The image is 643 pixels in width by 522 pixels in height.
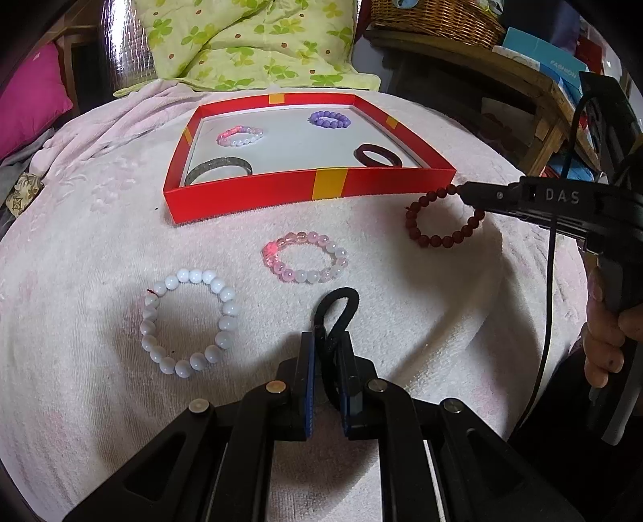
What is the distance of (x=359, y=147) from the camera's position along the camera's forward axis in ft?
0.805

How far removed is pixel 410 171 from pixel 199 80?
67.4 cm

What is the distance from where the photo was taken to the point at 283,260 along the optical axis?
156 millimetres

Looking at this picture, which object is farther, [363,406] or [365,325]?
[365,325]

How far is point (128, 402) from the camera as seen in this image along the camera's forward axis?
0.302 feet

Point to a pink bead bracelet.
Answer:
(305, 257)

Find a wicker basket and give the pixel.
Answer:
(434, 15)

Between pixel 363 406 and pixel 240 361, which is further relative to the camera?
pixel 240 361

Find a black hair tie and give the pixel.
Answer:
(336, 311)

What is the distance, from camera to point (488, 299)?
5.53 inches

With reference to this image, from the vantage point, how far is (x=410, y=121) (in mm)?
398

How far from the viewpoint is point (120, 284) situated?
13.1 centimetres

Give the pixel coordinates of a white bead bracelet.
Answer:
(188, 321)

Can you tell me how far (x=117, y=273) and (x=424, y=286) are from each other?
0.723 ft

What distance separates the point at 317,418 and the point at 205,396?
57mm

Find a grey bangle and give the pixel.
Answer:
[220, 170]

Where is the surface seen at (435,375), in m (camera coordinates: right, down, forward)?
(0.058, 0.051, 0.110)

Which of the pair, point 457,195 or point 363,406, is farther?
point 457,195

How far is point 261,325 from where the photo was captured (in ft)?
0.429

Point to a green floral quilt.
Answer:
(257, 43)

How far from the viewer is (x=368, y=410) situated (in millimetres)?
71

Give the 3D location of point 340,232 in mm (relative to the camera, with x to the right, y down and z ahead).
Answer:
(14, -31, 176)

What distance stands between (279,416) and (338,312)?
0.079 meters
